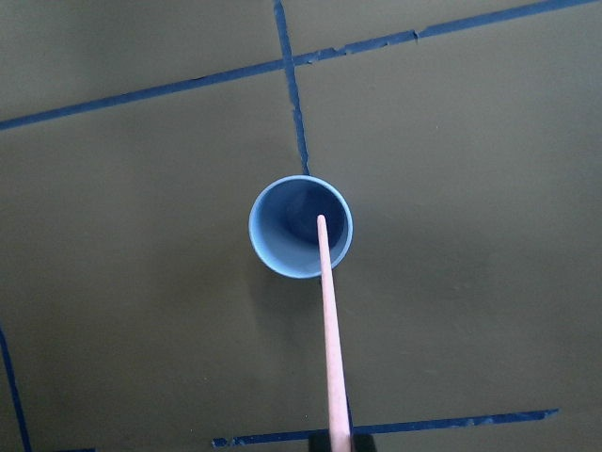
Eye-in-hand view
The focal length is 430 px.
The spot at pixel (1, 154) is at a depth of 505 mm.
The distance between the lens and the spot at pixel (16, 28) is 486 mm.
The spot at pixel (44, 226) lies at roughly 506 mm from the camera.
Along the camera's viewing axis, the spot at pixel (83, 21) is 473 mm out.
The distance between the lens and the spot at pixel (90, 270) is 502 mm.
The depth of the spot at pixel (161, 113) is 470 mm.
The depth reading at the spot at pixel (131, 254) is 493 mm.
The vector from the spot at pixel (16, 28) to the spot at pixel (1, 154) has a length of 143 mm.
